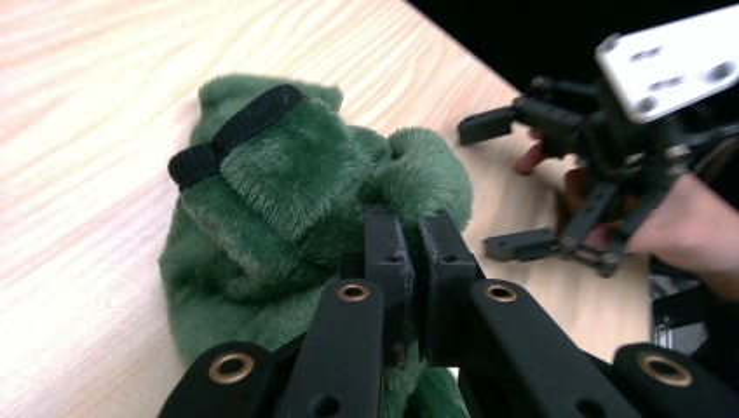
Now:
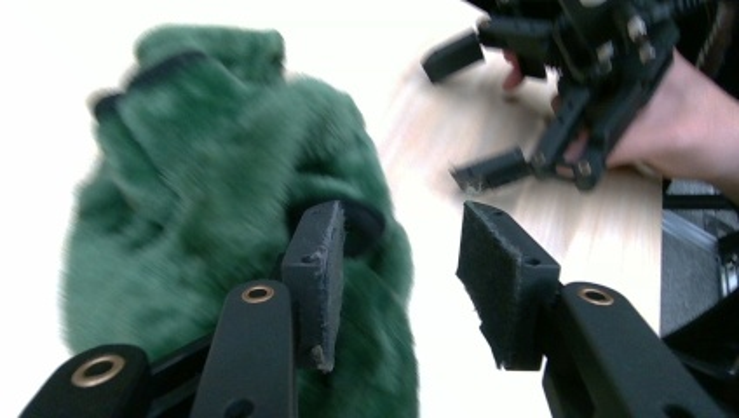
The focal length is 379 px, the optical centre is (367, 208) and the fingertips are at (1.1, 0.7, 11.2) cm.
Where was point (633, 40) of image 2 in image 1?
[668, 158]
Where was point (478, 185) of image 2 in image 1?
[507, 256]
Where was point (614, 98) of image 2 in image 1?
[641, 199]
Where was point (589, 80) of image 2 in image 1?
[614, 176]
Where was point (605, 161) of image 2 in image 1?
[623, 251]
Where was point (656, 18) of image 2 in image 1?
[691, 146]
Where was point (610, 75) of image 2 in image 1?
[633, 175]
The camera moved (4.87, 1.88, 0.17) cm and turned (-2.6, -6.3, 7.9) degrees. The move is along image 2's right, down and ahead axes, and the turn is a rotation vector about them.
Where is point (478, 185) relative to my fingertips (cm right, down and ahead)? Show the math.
Match in image 1: (507, 256)
Lens distortion: small
Corrected for the turn = (507, 256) rotated by (2.6, 6.3, -7.9) degrees = (560, 217)
Shift in x = 560 - 478 = 82 px
Pixels from centre = 560 - 367 = 193 px
Depth = (focal length * move right - pixels from centre * move ahead) / shift = (379 * 4.87 - 193 * 0.17) / 82 = (1845.73 - 32.81) / 82 = 1812.92 / 82 = 22.1 cm
Right of the camera = (x - centre x) * depth / focal length = (478 - 367) * 22.1 / 379 = 6.5 cm
Down from the camera = (y - centre y) * depth / focal length = (185 - 208) * 22.1 / 379 = -1.3 cm
Offset = (right, down, depth) - fingertips = (6.5, -1.3, 22.1) - (1.1, 0.7, 11.2) = (5.4, -2.0, 10.9) cm
Would the fingertips close on that exact spot? no
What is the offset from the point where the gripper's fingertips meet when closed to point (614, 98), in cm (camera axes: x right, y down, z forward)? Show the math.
Match in image 1: (641, 199)
Lens distortion: small
Corrected for the turn = (641, 199) rotated by (2.6, 6.3, -7.9) degrees = (706, 136)
Shift in x = 706 - 614 = 92 px
Pixels from centre = 706 - 367 = 339 px
Depth = (focal length * move right - pixels from centre * move ahead) / shift = (379 * 4.87 - 339 * 0.17) / 92 = (1845.73 - 57.63) / 92 = 1788.1 / 92 = 19.4 cm
Right of the camera ≈ 12.8 cm
Down from the camera ≈ -5.7 cm
Offset = (right, down, depth) - fingertips = (12.8, -5.7, 19.4) - (1.1, 0.7, 11.2) = (11.7, -6.4, 8.2) cm
Would the fingertips close on that exact spot? no
